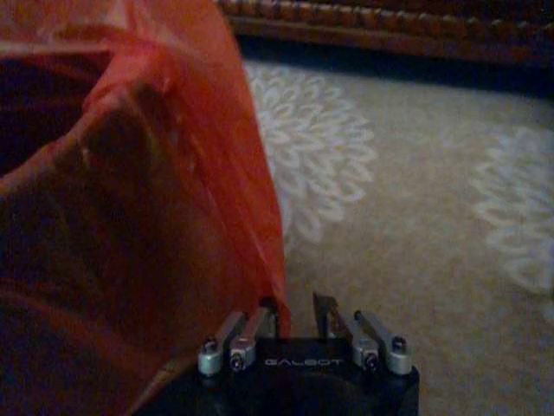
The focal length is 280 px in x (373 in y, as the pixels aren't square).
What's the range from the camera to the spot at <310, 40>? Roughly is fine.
580 mm
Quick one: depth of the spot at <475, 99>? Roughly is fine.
608 mm
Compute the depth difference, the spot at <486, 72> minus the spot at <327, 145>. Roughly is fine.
144 mm
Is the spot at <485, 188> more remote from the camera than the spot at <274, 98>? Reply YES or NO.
NO
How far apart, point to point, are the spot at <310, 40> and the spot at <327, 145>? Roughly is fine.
181 mm
